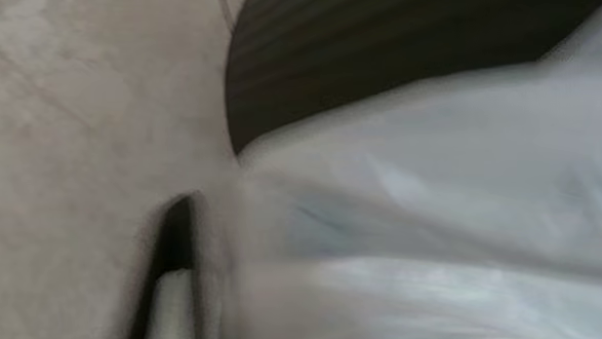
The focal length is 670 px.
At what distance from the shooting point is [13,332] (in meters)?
0.290

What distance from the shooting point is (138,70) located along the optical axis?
32.4cm

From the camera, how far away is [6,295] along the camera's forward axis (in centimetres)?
28.9

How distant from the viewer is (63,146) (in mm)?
304

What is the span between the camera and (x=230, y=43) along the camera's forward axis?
0.341 meters

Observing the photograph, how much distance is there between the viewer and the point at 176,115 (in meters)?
0.334

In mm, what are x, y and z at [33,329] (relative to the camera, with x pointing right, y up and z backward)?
(-127, -75, -295)

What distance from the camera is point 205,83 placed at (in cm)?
34.2

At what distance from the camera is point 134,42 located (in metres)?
0.323

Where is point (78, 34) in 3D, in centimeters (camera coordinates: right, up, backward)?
(-10.5, 6.4, -30.8)

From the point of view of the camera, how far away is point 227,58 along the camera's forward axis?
34.0 centimetres
